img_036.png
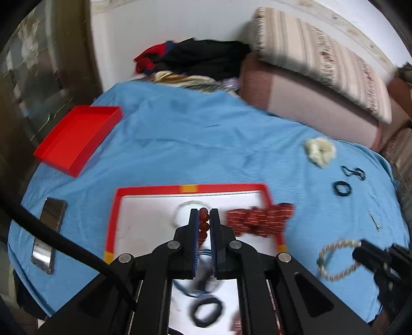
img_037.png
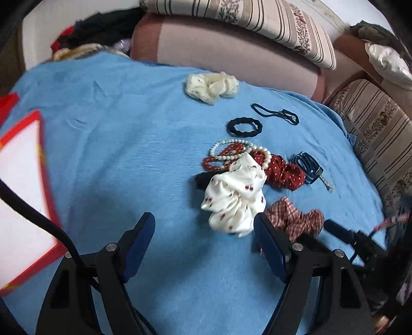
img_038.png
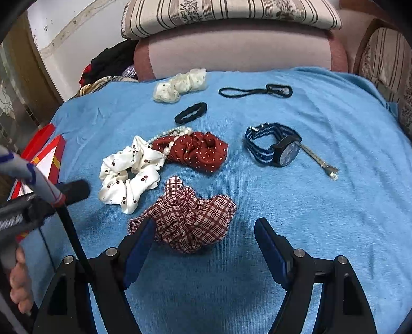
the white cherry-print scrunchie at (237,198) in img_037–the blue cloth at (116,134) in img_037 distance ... 183mm
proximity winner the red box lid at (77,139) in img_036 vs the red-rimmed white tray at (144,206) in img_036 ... the red-rimmed white tray
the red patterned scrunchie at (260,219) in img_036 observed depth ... 201mm
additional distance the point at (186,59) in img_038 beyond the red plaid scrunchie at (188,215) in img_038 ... 327mm
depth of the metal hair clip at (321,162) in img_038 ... 170mm
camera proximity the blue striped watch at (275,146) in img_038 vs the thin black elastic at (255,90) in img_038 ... the blue striped watch
